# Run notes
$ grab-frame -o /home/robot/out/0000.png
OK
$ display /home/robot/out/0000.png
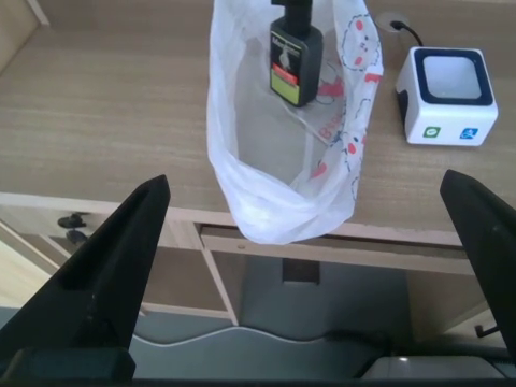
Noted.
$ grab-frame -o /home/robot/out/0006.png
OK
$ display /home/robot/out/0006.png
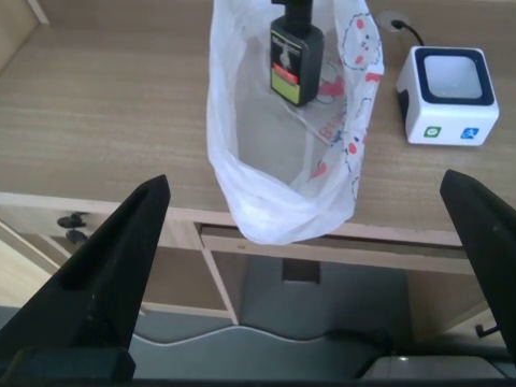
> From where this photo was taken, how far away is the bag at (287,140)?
About 447mm.
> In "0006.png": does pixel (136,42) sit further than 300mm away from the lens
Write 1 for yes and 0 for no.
1
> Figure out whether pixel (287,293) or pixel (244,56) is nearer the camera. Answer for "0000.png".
Pixel (244,56).
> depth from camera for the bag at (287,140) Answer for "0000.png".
About 449mm.
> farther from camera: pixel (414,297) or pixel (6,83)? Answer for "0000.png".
Pixel (414,297).
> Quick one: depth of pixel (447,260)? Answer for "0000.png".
About 459mm.
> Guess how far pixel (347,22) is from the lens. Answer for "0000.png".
About 440mm.
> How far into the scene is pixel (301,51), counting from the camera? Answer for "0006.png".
About 410mm.
